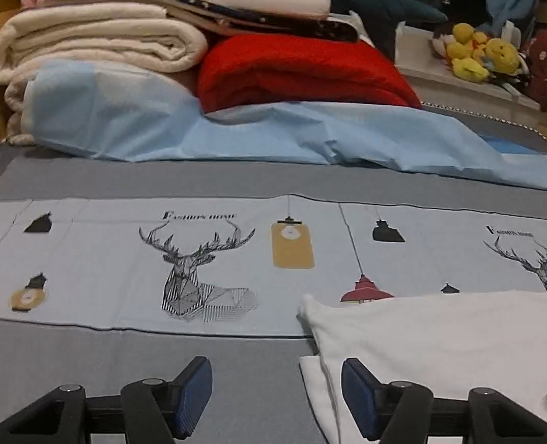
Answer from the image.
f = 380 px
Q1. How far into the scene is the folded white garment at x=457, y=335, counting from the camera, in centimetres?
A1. Estimated at 44.2 cm.

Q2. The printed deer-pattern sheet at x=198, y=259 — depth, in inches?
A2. 21.7 in, roughly.

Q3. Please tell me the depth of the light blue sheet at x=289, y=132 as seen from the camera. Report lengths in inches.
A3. It's 34.7 in away.

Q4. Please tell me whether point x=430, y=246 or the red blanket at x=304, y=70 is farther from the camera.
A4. Farther: the red blanket at x=304, y=70

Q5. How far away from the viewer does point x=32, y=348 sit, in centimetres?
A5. Approximately 38.9 cm.

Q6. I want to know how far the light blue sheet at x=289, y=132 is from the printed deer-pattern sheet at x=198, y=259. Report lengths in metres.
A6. Roughly 0.449 m in a straight line.

